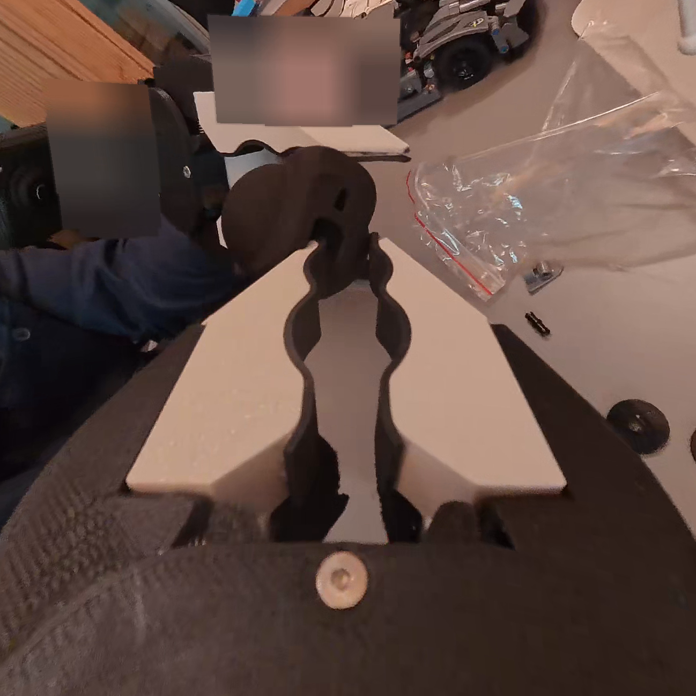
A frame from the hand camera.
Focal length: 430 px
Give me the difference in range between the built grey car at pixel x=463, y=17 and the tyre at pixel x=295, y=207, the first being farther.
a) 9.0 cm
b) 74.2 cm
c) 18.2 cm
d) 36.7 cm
c
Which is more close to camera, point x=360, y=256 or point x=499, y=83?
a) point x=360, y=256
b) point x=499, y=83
a
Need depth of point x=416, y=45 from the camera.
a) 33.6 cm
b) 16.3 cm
a
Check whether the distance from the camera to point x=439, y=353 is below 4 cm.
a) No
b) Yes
a
